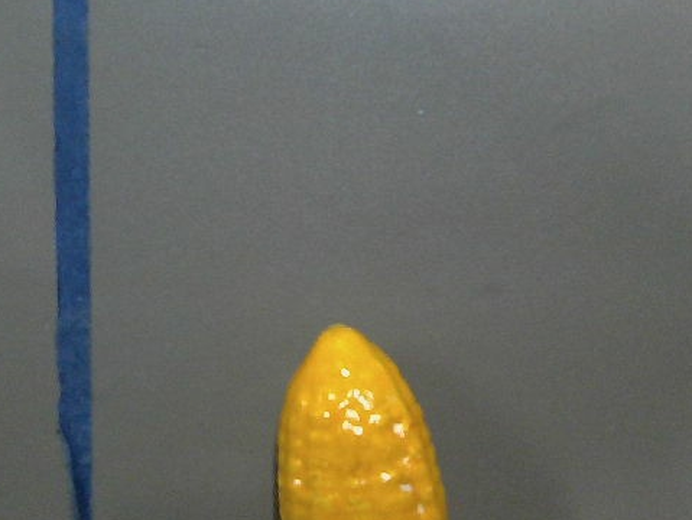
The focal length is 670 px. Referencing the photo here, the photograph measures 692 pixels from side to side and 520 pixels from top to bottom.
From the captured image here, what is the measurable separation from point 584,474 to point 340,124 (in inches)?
4.76

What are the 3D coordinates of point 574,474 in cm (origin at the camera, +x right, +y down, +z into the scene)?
(6.5, 6.1, 19.7)

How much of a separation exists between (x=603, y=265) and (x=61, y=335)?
15.4 cm

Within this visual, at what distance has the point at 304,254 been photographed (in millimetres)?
187

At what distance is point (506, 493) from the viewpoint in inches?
7.74

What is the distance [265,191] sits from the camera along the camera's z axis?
0.184m

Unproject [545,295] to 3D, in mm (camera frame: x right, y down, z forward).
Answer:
(56, 10, 191)

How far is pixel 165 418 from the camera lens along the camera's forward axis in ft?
0.623

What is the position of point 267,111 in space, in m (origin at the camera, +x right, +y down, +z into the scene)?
(-0.022, -0.041, 0.182)

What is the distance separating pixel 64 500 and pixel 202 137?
0.367ft

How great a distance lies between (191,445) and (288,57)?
0.113 meters

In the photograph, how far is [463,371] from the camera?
0.632 feet

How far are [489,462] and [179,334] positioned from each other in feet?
0.312

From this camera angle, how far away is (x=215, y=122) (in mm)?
182

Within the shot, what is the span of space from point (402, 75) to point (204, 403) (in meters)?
0.108

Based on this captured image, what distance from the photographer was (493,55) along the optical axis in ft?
0.601

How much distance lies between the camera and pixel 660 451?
7.77 inches

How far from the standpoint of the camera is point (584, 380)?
0.194 metres
